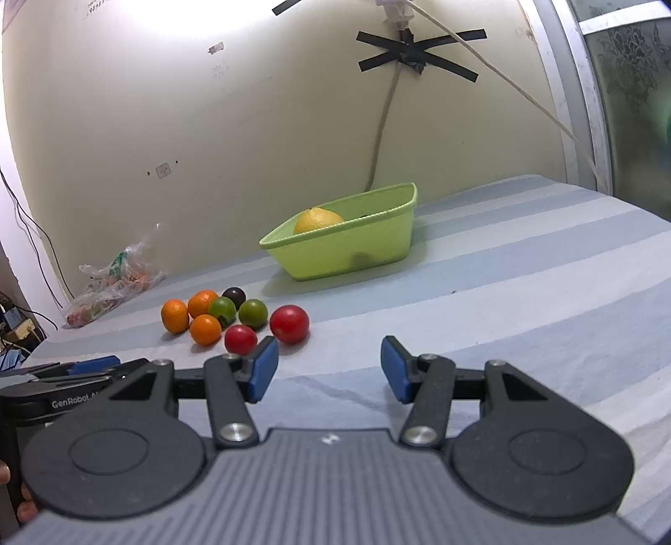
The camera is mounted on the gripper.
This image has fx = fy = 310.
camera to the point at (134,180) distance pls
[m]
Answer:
Roughly 0.549 m
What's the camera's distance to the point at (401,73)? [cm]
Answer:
Roughly 42.3 cm
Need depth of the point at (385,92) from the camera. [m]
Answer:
Roughly 0.440 m
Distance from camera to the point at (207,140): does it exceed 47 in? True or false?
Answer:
False
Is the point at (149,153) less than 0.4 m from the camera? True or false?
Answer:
False
